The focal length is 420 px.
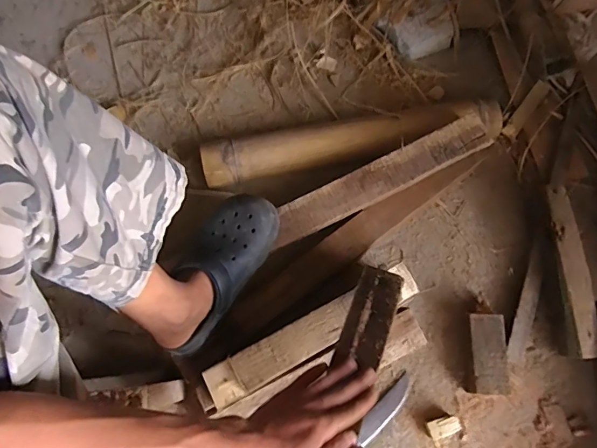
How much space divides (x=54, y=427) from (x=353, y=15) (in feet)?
2.984

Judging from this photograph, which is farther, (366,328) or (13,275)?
(366,328)

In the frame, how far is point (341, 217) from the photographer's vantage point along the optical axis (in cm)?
73.5

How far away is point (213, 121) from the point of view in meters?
0.863

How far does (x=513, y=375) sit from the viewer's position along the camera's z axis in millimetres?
709

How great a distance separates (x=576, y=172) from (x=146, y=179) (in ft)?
2.609

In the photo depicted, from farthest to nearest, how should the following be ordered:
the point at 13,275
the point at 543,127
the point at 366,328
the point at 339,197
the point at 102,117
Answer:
the point at 543,127, the point at 339,197, the point at 366,328, the point at 102,117, the point at 13,275

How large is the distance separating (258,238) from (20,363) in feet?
1.229

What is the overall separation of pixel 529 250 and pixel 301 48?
24.39 inches

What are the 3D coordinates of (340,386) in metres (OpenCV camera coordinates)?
(0.049, 0.193, 0.498)

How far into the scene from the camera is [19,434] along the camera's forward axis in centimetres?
29.4

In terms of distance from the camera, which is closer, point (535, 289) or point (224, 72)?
point (535, 289)

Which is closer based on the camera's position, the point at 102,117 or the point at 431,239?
the point at 102,117

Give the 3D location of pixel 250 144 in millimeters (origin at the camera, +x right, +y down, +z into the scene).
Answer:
(-90, -150, 789)

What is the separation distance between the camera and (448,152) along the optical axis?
2.458 feet

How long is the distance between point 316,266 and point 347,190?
0.472 feet

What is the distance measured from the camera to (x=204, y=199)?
2.669 ft

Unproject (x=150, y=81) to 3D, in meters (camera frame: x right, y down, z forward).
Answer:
(-0.319, -0.308, 0.905)

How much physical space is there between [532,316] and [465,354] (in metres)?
0.133

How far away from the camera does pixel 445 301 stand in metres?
0.755

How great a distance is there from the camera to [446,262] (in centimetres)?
77.8

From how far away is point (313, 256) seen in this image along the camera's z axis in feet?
2.432

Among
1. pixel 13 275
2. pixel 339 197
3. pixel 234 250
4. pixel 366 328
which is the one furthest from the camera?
pixel 339 197
